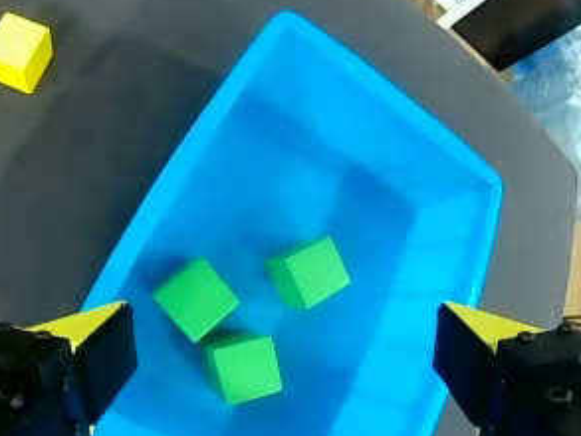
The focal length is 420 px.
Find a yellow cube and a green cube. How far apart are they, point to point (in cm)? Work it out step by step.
Yellow cube: pixel (16, 52), depth ≈ 17.6 cm
Green cube: pixel (197, 300), depth ≈ 18.4 cm
Gap in the image plane ≈ 15.7 cm
Depth gap = 18.4 - 17.6 = 0.8 cm
Distance = sqrt(gap in the image plane^2 + depth gap^2) = sqrt(15.7^2 + 0.8^2) = 15.7 cm
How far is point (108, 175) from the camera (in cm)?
21.1
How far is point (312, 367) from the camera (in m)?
0.223
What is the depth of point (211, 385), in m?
0.197
